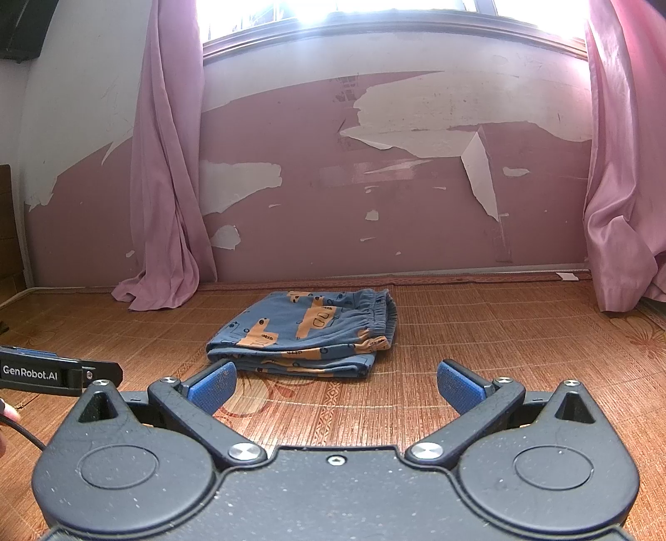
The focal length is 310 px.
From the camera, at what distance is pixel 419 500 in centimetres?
4.3

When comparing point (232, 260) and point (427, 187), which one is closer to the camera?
point (427, 187)

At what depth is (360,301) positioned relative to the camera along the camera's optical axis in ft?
1.395

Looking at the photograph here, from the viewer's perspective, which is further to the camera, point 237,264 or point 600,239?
point 237,264

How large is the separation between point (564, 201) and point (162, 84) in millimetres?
937

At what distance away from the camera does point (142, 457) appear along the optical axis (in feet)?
0.157

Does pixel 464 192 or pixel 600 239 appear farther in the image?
pixel 464 192

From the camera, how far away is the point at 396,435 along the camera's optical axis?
9.36 inches

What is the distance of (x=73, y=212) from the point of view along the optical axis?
0.733 m

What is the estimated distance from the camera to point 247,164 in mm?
641

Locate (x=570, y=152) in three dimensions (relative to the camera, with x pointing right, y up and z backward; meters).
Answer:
(0.528, 0.305, -0.512)

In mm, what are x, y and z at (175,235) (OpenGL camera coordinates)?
(-359, 117, -628)

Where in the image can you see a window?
(374, 13)

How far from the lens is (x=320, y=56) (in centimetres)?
54.6

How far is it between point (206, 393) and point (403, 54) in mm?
706

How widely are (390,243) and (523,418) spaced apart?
0.586 m

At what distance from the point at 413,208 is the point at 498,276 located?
0.732 feet

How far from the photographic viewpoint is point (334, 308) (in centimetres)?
43.5
